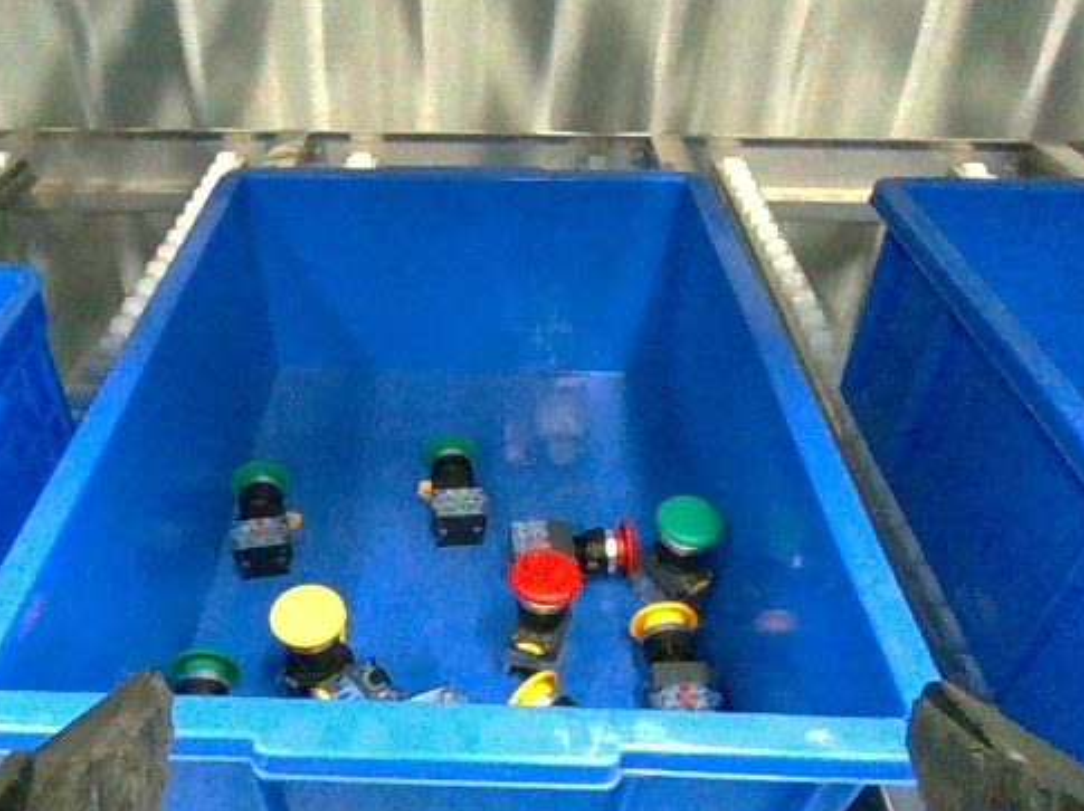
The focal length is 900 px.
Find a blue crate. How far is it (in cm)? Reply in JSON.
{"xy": [345, 316], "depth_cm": 74.8}
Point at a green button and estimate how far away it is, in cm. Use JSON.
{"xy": [687, 521], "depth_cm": 52.0}
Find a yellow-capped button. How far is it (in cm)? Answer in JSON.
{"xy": [309, 615], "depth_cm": 47.4}
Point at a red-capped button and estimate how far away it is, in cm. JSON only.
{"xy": [544, 577], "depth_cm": 50.3}
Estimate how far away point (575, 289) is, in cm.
72.4
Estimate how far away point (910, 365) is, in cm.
60.3
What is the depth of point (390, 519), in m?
0.63
